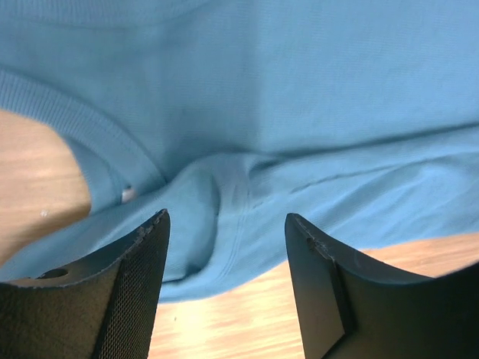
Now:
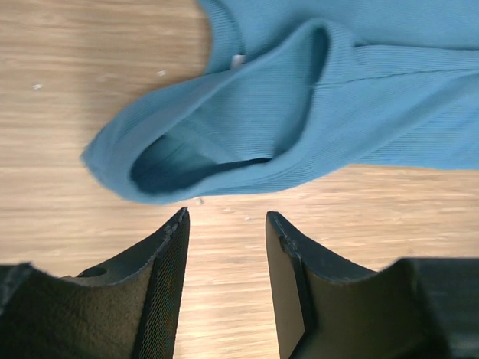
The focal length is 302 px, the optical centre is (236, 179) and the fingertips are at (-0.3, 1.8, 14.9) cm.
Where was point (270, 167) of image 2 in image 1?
[184, 285]
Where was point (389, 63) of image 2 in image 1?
[303, 174]
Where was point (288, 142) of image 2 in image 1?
[199, 263]
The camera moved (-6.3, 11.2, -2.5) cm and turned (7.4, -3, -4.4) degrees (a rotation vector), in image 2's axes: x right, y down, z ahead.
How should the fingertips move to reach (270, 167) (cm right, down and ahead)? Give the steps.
Same point in image 1: (184, 285)
Lens distortion: small
With the camera's turn undone = (184, 285) rotated by (-7.4, 3, 4.4) degrees = (188, 326)
Parallax in y = 326 - 167 = 159 px
Pixels from centre = 326 - 179 = 147 px
Depth = (focal length · move down - pixels from centre · move ahead) / parallax = (302 · 11.2 - 147 · (-2.5)) / 159 = (3382.4 - (-367.5)) / 159 = 3749.9 / 159 = 23.6 cm
Right of the camera = (x - centre x) · depth / focal length = (270 - 236) · 23.6 / 302 = 2.7 cm
Down from the camera = (y - centre y) · depth / focal length = (167 - 179) · 23.6 / 302 = -0.9 cm
From the fingertips = (right, down, depth) - fingertips = (2.7, -0.9, 23.6) - (-0.3, 1.8, 14.9) = (3.0, -2.7, 8.7) cm
Would the fingertips close on that exact spot? no
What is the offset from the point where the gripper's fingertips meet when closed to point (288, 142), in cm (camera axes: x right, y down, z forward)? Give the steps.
Same point in image 1: (199, 263)
Lens distortion: small
With the camera's turn undone = (199, 263) rotated by (-7.4, 3, 4.4) degrees = (206, 304)
Parallax in y = 304 - 142 = 162 px
Pixels from centre = 304 - 179 = 125 px
Depth = (focal length · move down - pixels from centre · move ahead) / parallax = (302 · 11.2 - 125 · (-2.5)) / 162 = (3382.4 - (-312.5)) / 162 = 3694.9 / 162 = 22.8 cm
Right of the camera = (x - centre x) · depth / focal length = (288 - 236) · 22.8 / 302 = 3.9 cm
Down from the camera = (y - centre y) · depth / focal length = (142 - 179) · 22.8 / 302 = -2.8 cm
From the fingertips = (right, down, depth) - fingertips = (3.9, -2.8, 22.8) - (-0.3, 1.8, 14.9) = (4.2, -4.6, 7.9) cm
Would the fingertips close on that exact spot? no
